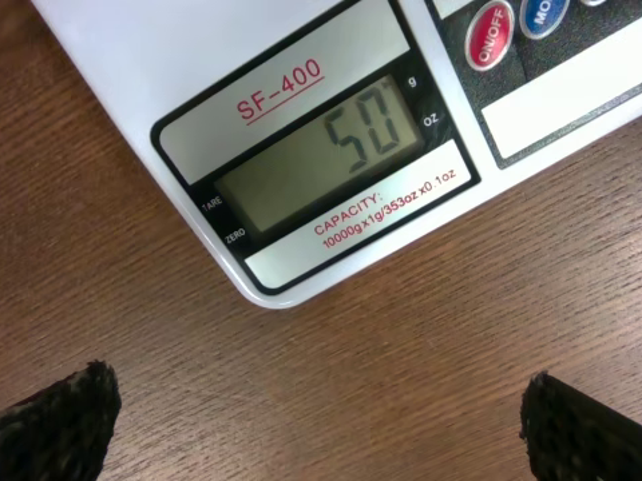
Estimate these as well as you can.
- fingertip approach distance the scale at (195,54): 4.1 centimeters
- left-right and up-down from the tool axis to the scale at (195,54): 3.1 centimeters left; 6.7 centimeters up
